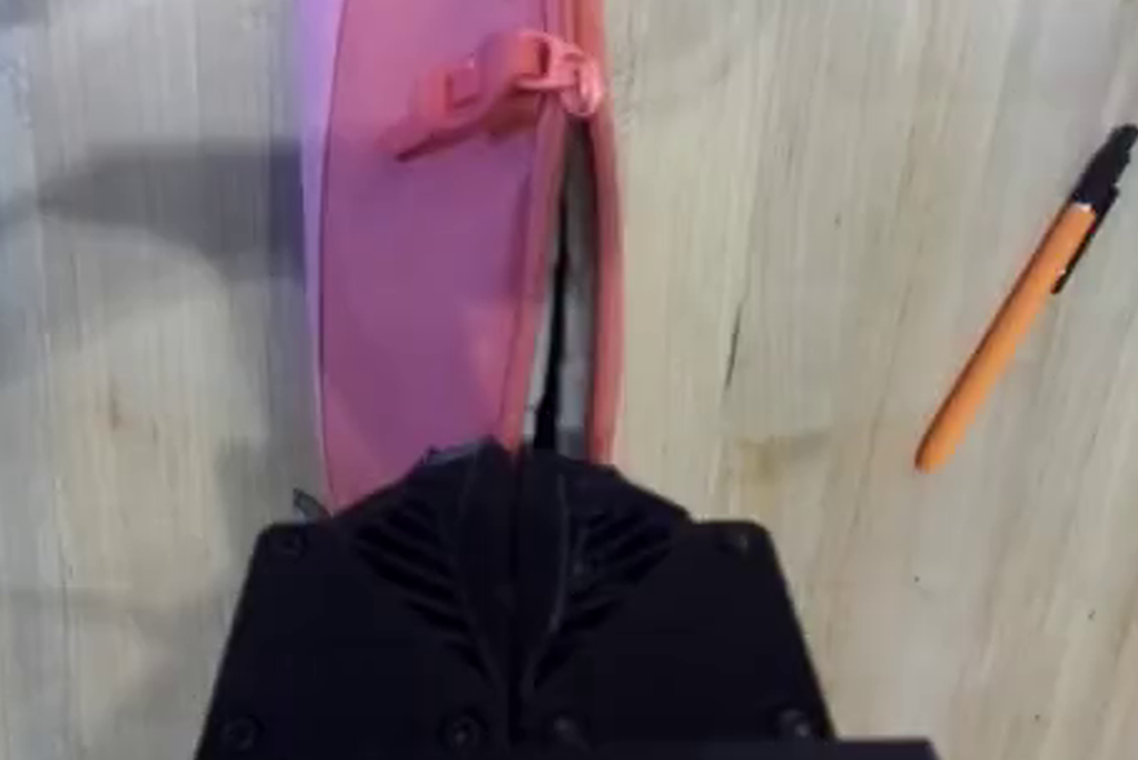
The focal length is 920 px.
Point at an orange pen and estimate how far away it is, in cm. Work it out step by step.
Pixel: (1018, 299)
Endpoints: (926, 470), (1136, 126)
Size in the image = √((1136 − 926)² + (470 − 126)²) = 403 px
Physical size ≈ 14.7 cm
Distance = focal length × physical size / size in the image = 920 × 14.7 / 403 = 33.6 cm
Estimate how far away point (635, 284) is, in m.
0.32
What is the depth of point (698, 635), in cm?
12.8
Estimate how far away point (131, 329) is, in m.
0.28
